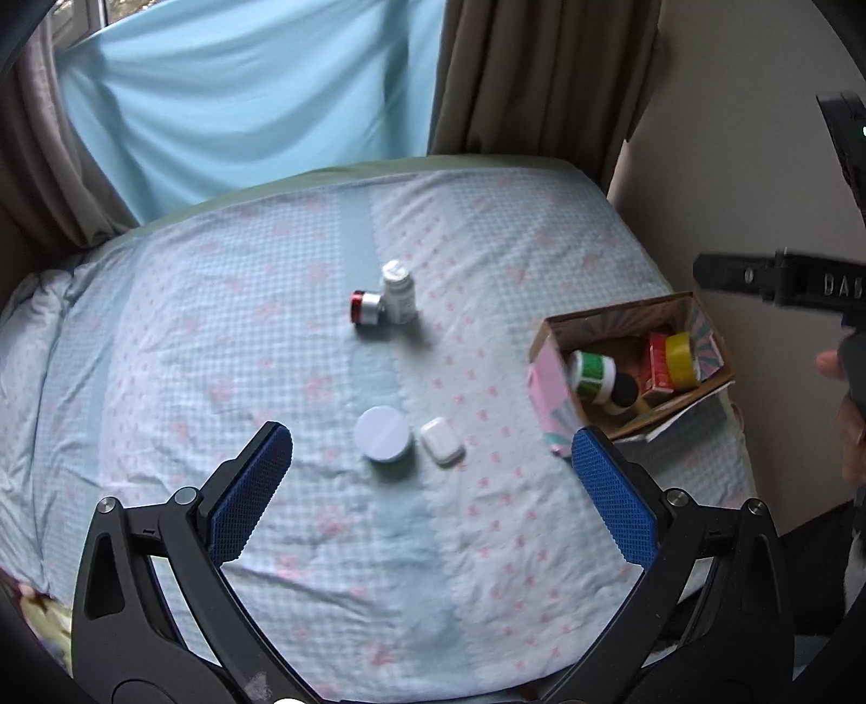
Is the gripper opening of 3.6 in too narrow to fit around the white earbud case at <443, 442>?
Options: No | Yes
=> No
In the wrist camera image, which vertical direction is the upright white bottle from the white earbud case at <443, 442>? Reply with down or up.
Options: down | up
=> up
